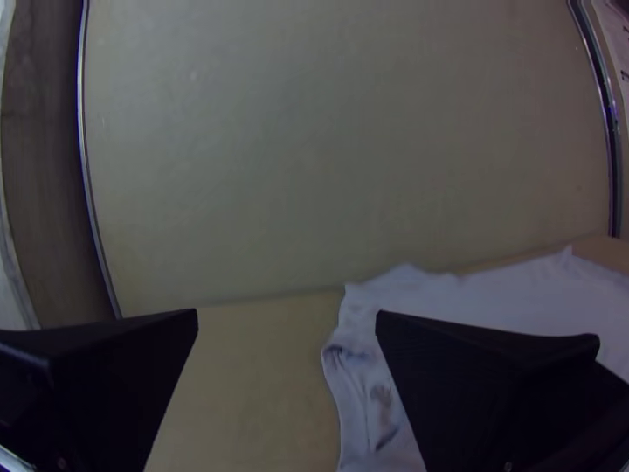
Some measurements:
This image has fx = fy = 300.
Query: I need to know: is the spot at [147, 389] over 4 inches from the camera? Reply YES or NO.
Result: NO
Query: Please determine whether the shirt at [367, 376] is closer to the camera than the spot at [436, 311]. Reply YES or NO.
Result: YES
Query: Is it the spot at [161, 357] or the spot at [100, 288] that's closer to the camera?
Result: spot at [161, 357]
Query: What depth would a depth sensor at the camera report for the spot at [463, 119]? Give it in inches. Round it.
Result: 22
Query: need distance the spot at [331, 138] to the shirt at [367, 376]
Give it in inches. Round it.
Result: 16
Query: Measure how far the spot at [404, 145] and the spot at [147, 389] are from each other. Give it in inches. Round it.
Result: 23
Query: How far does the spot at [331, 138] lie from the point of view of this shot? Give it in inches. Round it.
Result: 21
